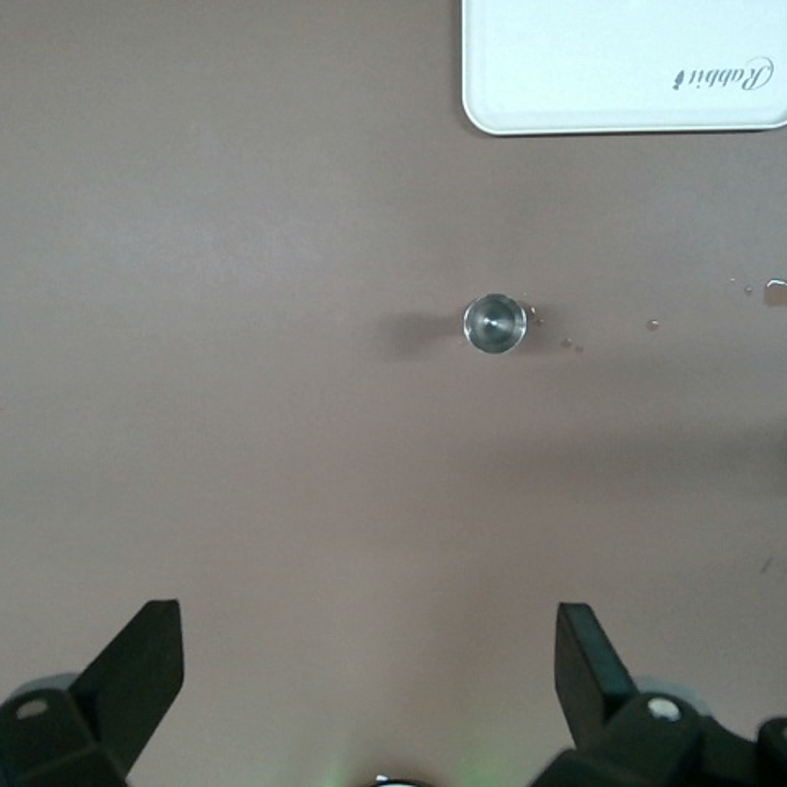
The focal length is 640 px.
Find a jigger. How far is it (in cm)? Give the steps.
Position in the image: (497, 323)
Endpoints: (463, 323), (528, 323)
Apparent span = 528 - 463 = 65 px
Physical span ~ 6.1 cm
Depth = focal length * physical span / apparent span = 640 * 6.1 / 65 = 60.1 cm
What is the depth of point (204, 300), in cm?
61.4
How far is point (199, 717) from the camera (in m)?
0.69
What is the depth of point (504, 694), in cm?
67.6
